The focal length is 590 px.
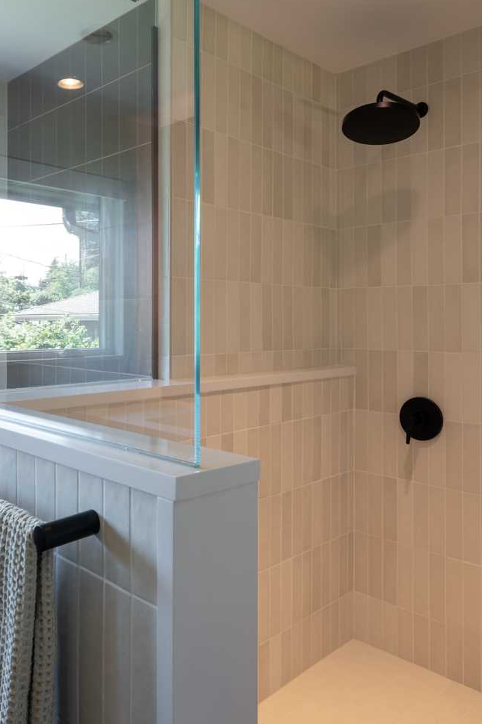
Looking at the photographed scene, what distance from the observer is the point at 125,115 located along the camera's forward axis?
1.34 m

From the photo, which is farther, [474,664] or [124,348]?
[474,664]

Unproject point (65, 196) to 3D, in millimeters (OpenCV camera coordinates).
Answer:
(-401, -377, 1295)

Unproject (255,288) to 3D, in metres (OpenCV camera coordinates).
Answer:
(0.05, -0.27, 2.13)

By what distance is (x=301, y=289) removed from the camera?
2.35m

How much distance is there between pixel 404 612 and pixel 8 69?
231 centimetres

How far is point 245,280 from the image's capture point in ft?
6.85

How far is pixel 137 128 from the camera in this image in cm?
132

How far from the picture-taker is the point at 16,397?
1.22 m

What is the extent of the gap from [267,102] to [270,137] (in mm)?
127

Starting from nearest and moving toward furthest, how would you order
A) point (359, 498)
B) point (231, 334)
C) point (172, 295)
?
1. point (172, 295)
2. point (231, 334)
3. point (359, 498)

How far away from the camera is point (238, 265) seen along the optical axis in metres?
2.05

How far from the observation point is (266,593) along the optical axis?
6.81 feet

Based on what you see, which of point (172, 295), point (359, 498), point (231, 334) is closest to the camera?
point (172, 295)

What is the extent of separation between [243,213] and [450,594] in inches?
62.3

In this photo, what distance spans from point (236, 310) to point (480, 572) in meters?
1.27

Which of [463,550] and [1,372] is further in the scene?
[463,550]

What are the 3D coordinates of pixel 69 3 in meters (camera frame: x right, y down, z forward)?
(-0.41, -0.85, 1.33)

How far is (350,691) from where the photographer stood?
2.20 metres

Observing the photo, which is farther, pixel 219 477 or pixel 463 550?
pixel 463 550

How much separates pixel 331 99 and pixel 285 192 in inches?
21.5

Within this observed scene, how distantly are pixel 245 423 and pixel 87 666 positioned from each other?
3.88ft

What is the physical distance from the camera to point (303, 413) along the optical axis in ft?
7.33
